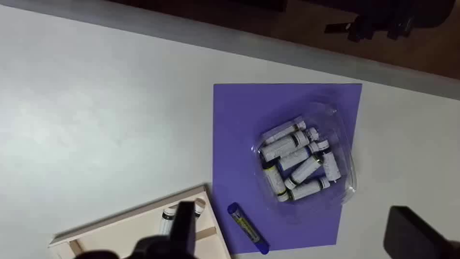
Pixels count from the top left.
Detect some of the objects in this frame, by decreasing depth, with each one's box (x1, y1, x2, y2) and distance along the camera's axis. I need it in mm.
- small white vial: [290, 177, 330, 200], 651 mm
- blue marker: [228, 202, 269, 255], 650 mm
- small white vial: [323, 152, 341, 181], 631 mm
- small white vial: [263, 161, 287, 201], 622 mm
- small white vial: [285, 153, 324, 190], 619 mm
- small white vial: [278, 140, 329, 172], 618 mm
- clear plastic bowl: [251, 95, 357, 221], 612 mm
- small white vial: [263, 121, 306, 145], 598 mm
- purple paper sheet: [213, 84, 361, 254], 594 mm
- small white vial: [260, 128, 319, 162], 590 mm

